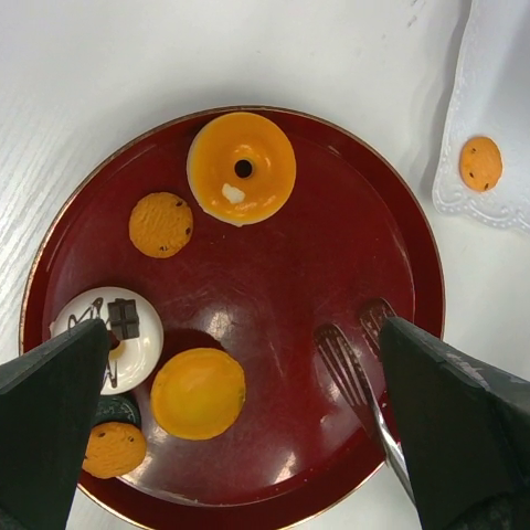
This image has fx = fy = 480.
1. Panning which way, left or right, would bring the chip cookie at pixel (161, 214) through the centre of the view before it exits?
Left.
2. If this photo were flipped vertically, would the chip cookie appear on the right or left side of the gripper?
Left.
